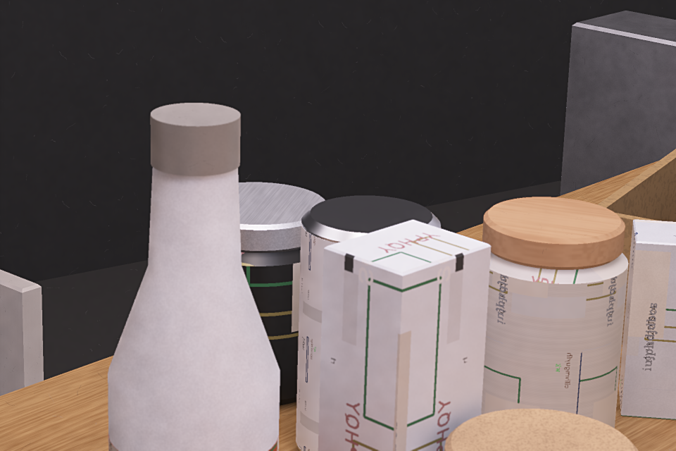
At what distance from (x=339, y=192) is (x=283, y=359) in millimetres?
2679

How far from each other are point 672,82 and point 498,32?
5.113 ft

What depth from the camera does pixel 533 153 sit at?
3890 millimetres

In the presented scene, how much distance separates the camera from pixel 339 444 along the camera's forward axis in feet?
2.136

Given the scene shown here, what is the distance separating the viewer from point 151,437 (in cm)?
62.3

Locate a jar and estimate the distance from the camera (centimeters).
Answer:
[554, 306], 83.6 centimeters

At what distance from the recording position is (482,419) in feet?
2.129

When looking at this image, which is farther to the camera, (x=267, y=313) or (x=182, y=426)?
(x=267, y=313)

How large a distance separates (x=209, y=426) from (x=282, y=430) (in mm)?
310

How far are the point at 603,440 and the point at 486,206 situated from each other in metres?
3.146

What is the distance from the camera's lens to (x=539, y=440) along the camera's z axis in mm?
634

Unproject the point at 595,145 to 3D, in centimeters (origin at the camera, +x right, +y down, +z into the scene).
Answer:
(32.0, -9.9, 229.5)

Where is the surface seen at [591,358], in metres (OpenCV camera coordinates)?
(0.116, 0.061, 0.849)

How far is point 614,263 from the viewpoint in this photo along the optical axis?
84.9 centimetres

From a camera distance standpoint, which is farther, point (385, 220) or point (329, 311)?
point (385, 220)

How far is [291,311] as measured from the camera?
935mm

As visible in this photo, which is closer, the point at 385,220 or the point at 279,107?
the point at 385,220

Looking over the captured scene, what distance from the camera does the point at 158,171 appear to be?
2.011 ft
